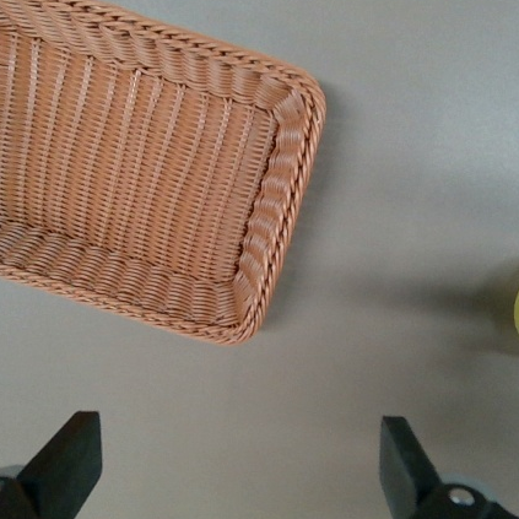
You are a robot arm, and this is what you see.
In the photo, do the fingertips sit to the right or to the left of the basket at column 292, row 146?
left
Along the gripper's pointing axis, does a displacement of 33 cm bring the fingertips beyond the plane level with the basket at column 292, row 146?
yes
